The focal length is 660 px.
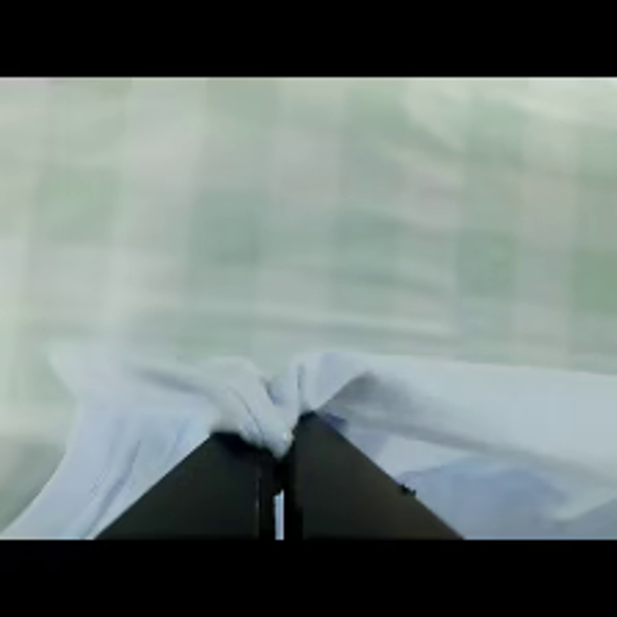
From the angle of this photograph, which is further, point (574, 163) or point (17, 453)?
point (574, 163)

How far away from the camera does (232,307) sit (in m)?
0.343

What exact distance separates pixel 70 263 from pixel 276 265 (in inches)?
4.12

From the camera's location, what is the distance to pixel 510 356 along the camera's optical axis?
0.386 m

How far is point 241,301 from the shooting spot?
0.345 metres

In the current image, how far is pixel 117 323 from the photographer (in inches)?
12.86

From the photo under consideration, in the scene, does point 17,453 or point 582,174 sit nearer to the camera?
point 17,453

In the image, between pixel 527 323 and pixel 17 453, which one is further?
pixel 527 323

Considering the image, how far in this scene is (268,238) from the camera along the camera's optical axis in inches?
13.78

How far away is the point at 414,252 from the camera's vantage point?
376mm

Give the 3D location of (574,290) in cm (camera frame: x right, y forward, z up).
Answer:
(17.4, 40.1, 1.7)

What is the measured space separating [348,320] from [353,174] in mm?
81

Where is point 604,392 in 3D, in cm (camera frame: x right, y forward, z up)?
(19.0, 39.6, -4.4)

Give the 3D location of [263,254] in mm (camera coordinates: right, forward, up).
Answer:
(-13, 350, 34)

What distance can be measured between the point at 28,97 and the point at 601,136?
13.04 inches

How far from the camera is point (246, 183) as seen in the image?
0.348m

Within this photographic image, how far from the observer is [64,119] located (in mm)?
325

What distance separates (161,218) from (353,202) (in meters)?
0.105

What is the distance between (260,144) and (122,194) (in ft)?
0.253

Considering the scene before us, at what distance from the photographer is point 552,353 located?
1.290 ft

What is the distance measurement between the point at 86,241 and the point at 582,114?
30.4 cm
